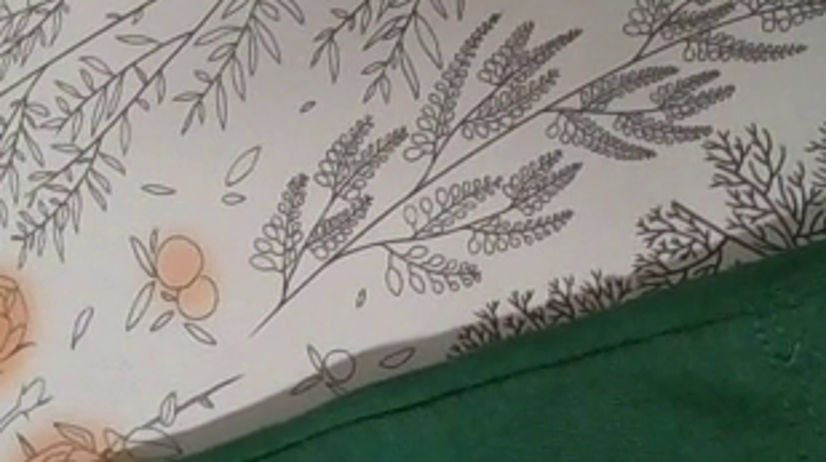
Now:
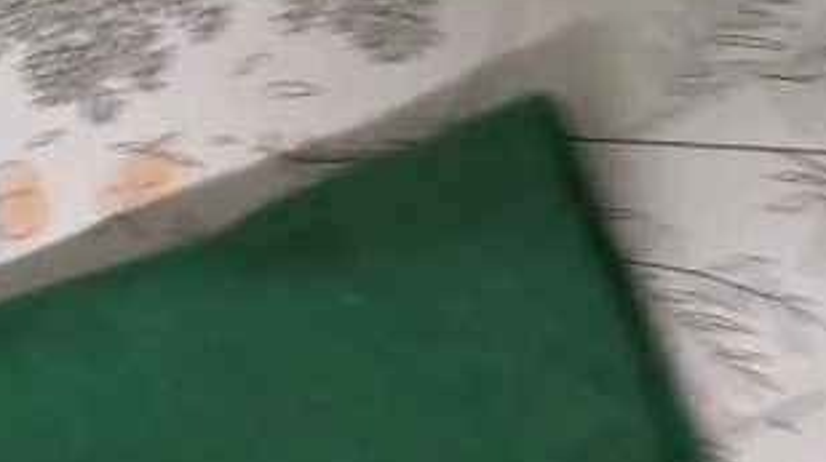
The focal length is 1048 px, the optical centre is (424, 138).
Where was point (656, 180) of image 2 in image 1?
out of view
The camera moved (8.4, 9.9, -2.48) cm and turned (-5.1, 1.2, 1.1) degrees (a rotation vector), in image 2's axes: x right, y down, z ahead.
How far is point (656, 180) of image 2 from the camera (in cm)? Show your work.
In image 1: out of view, so can't triangulate
Depth by eye ~ 16.4 cm
